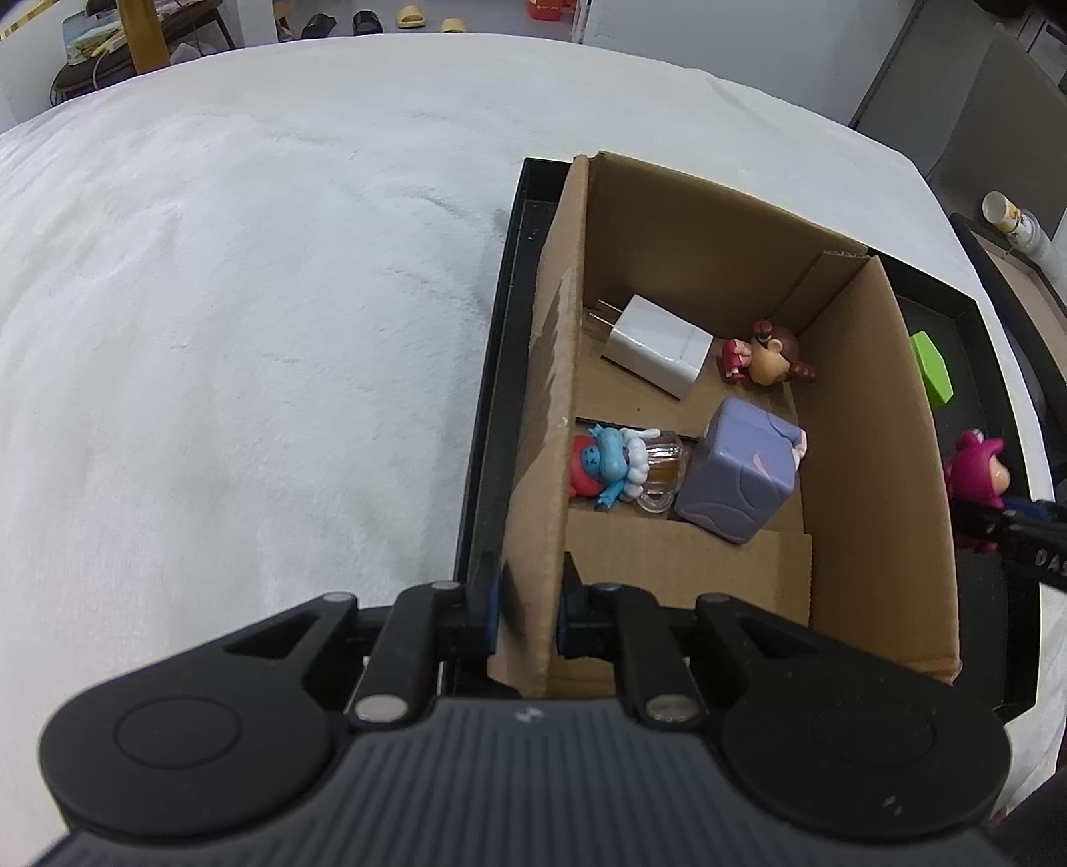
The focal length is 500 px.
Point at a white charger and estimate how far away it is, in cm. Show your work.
Location: (650, 341)
Edge pixels: (614, 322), (700, 369)
Size in the image = sqrt((700 - 614)^2 + (369 - 322)^2) = 98 px
Real size ≈ 4.7 cm
Depth = focal length * real size / size in the image = 500 * 4.7 / 98 = 24.0 cm
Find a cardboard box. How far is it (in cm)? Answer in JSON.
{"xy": [853, 558], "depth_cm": 17.9}
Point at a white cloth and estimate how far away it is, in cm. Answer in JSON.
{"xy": [250, 254], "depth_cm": 27.3}
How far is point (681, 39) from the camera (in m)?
1.090
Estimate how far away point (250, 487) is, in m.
0.212
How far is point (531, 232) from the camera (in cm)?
28.8
